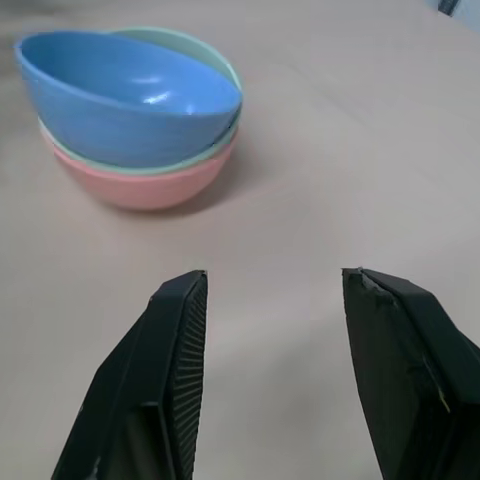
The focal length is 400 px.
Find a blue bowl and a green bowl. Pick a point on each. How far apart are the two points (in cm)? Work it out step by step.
Blue bowl: at (109, 112), depth ≈ 20.0 cm
Green bowl: at (176, 40), depth ≈ 30.4 cm
Difference across the image ≈ 9.2 cm
Depth difference = 30.4 − 20.0 = 10.4 cm
Total distance = √(difference across the image² + depth difference²) = √(9.2² + 10.4²) = 13.9 cm
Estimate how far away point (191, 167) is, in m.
0.245
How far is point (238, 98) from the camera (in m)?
0.258
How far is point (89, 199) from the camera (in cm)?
27.9
